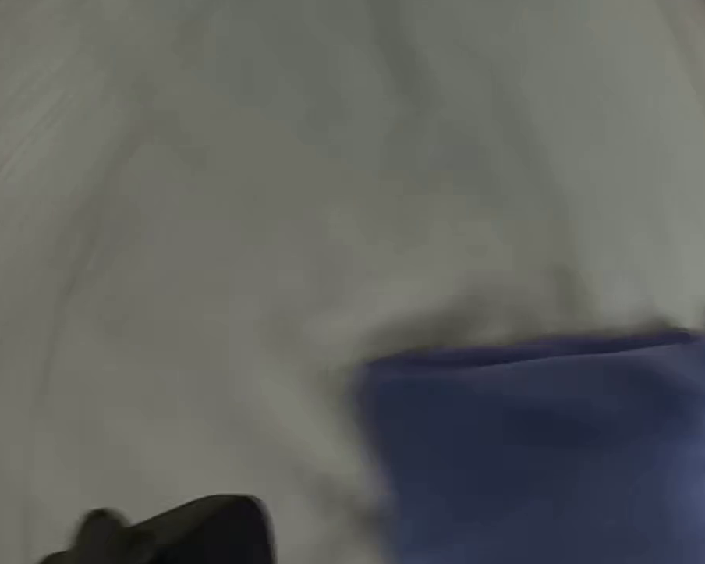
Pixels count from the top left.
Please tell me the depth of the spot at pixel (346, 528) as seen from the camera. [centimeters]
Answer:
Approximately 16.0 cm.
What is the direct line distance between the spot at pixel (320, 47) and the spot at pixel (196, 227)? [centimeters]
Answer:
Approximately 15.7 cm.
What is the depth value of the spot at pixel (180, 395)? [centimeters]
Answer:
Approximately 17.8 cm.
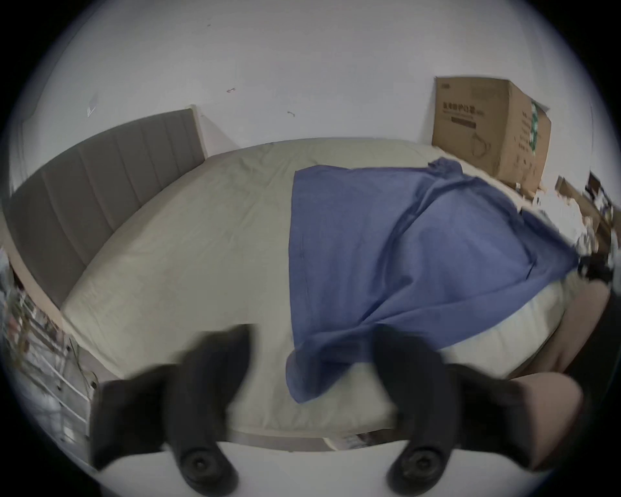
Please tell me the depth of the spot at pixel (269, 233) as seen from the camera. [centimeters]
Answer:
Approximately 28.2 cm.
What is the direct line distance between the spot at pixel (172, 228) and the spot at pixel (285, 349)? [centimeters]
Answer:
Approximately 35.9 cm.
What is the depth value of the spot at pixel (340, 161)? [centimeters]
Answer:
Approximately 53.8 cm.
